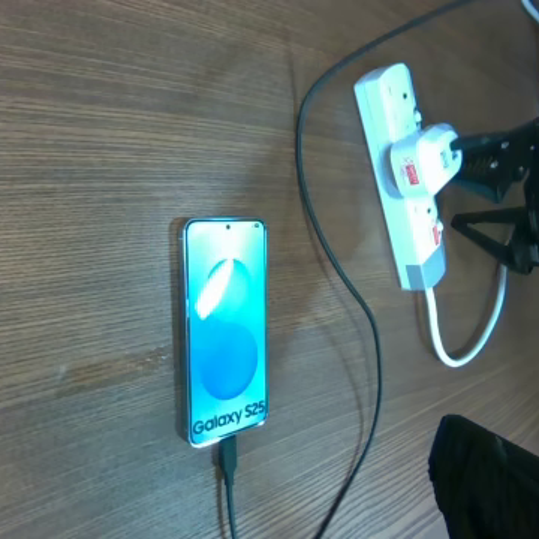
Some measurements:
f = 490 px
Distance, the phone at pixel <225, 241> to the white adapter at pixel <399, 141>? My estimate is 19.7 cm.
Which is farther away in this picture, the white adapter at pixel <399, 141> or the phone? The white adapter is farther.
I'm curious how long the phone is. Looks like 14.5 cm.
